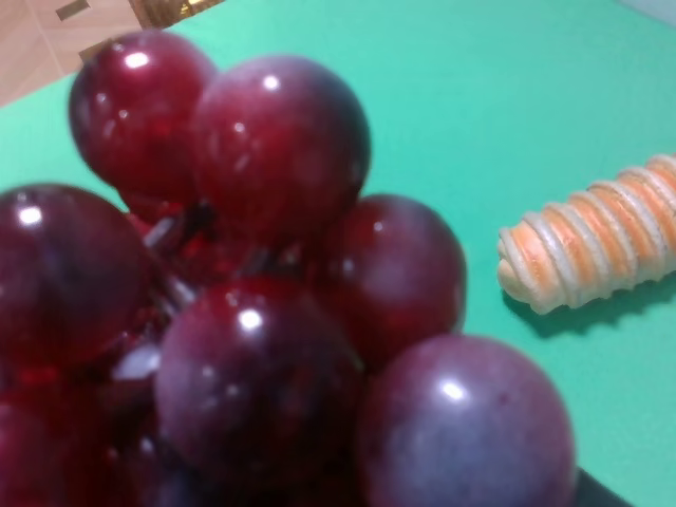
Could you estimate how far the roll is from the camera, in centimetres? Not visible? Then just say "skip".
approx. 31.8cm

